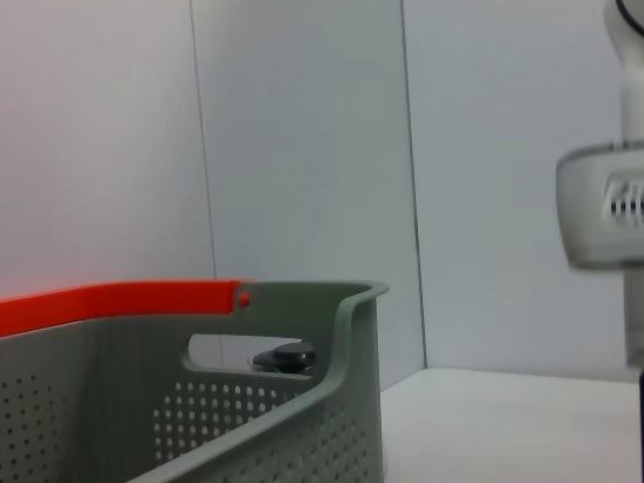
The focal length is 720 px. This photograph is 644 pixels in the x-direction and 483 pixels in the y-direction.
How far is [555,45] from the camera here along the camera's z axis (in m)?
0.822

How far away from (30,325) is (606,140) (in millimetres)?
631

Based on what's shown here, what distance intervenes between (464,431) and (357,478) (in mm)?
366

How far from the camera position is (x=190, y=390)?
1.670ft

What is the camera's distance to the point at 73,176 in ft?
1.720

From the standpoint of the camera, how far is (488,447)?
665 millimetres

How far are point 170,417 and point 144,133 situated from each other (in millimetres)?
223

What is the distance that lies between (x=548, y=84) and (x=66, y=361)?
60.9 cm

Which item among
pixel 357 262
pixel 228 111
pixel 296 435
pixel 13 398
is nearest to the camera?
pixel 296 435

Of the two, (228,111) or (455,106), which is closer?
(228,111)

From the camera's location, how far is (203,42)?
0.629 meters

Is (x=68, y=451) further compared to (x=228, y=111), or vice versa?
(x=228, y=111)

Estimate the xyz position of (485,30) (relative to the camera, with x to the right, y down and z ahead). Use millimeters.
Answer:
(196, -254, 859)

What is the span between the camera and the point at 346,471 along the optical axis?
14.27 inches

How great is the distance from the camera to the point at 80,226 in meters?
0.528

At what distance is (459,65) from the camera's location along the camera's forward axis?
882mm

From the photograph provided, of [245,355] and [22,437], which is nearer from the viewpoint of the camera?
[22,437]

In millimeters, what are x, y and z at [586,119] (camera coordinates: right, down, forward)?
(302, -139, 816)

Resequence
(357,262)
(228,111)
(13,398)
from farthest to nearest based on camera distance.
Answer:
1. (357,262)
2. (228,111)
3. (13,398)

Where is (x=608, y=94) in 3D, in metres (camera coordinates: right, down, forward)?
(0.320, -0.164, 0.802)

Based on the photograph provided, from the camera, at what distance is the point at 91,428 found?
1.694 ft

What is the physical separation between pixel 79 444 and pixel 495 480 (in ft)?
1.073

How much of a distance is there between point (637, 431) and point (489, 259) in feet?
0.937
